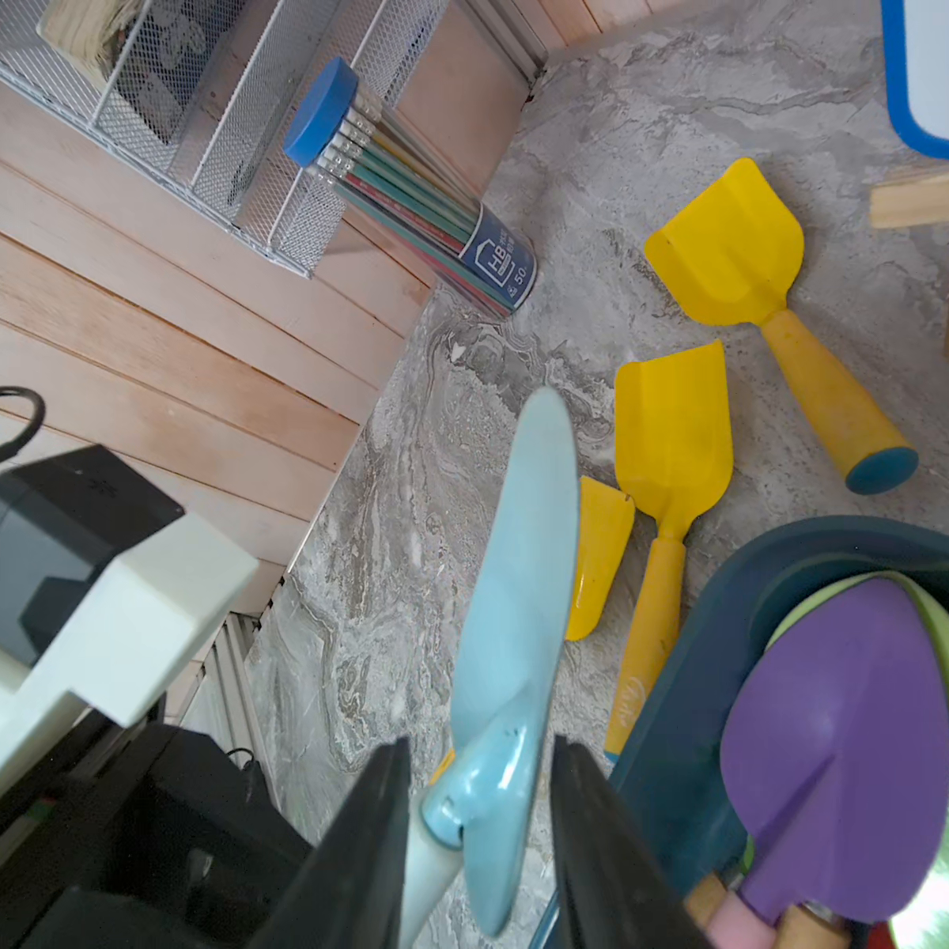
The side-to-side move that centers the gripper on the purple shovel near x=839, y=733 is 12.4 centimetres to the right.
The forward offset of the purple shovel near x=839, y=733 from the gripper's fingertips along the gripper's axis is 6.6 centimetres.
